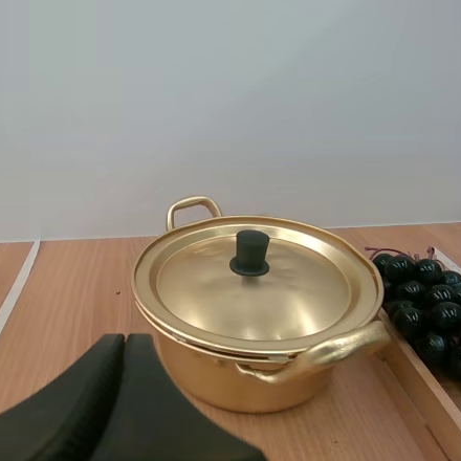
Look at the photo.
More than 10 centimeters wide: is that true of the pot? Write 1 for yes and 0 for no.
1
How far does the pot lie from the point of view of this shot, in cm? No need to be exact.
Around 23 centimeters.
